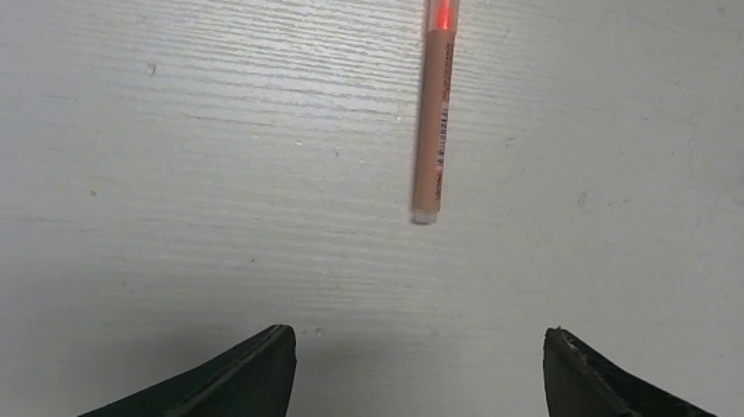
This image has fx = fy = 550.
I need to know whether the thin pink stick at <434, 106> is less than 23 centimeters from the hand's fingertips.
(A) Yes
(B) No
A

